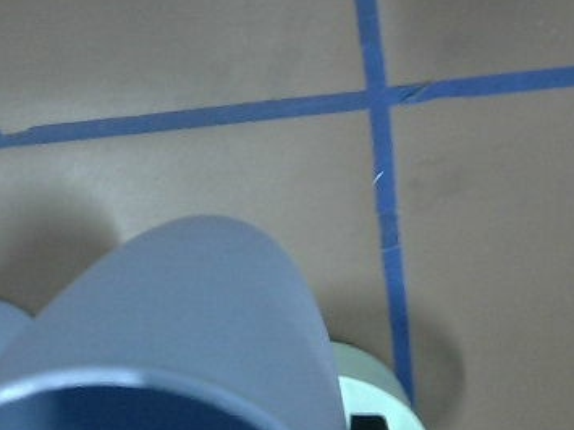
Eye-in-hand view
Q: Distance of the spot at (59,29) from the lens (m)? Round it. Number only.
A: 0.35
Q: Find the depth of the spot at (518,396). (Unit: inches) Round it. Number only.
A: 17
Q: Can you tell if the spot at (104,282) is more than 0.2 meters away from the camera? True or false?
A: false
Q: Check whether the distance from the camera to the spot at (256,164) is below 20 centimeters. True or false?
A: false
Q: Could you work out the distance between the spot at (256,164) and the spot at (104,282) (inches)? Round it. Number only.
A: 9
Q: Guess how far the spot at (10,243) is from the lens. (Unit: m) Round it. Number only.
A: 0.41
